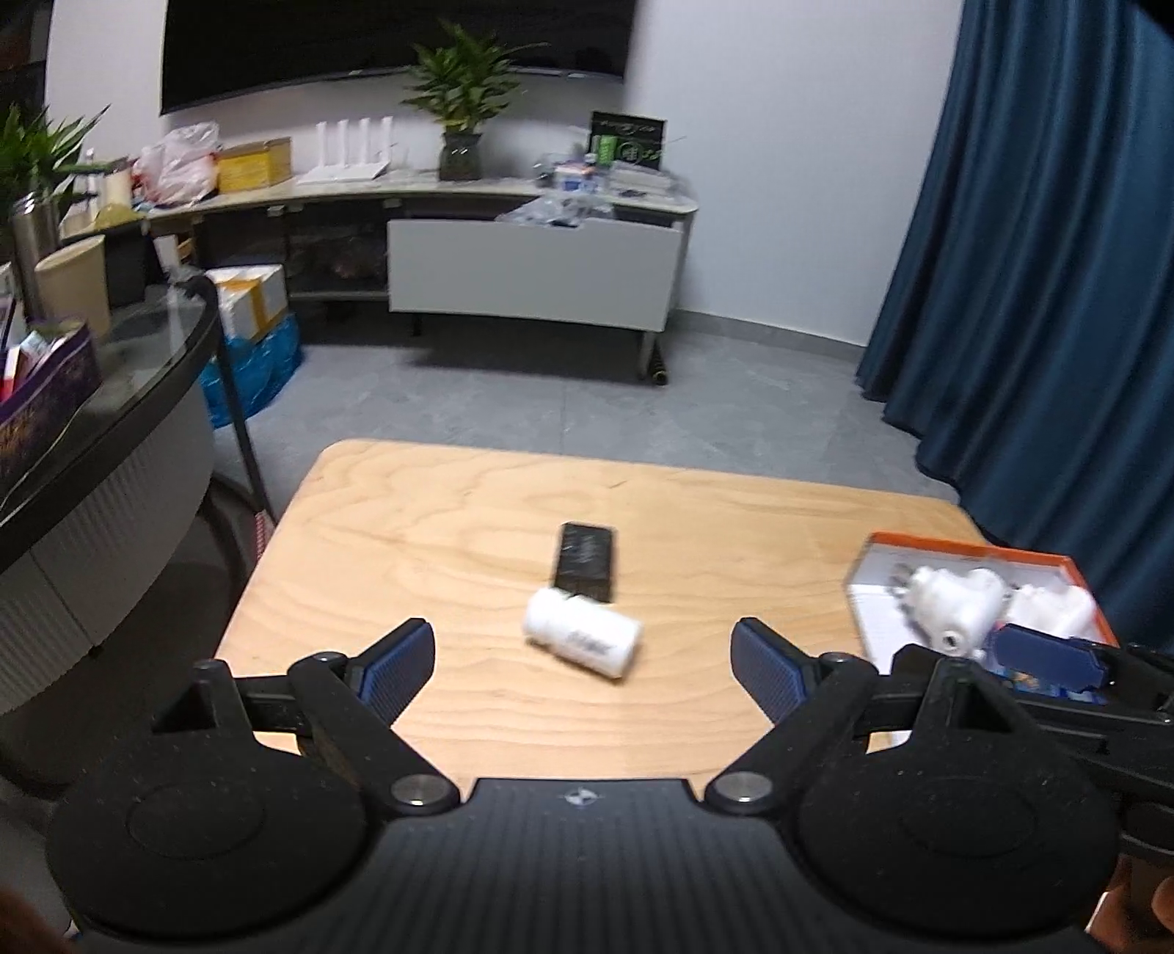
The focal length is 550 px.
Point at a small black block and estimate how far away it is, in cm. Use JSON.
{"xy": [584, 562], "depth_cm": 29.9}
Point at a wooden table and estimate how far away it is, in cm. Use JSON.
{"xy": [470, 514], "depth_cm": 35.9}
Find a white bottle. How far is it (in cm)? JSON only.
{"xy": [584, 635], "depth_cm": 25.5}
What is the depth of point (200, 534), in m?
0.737
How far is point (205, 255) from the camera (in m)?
1.096
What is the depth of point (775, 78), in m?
1.146
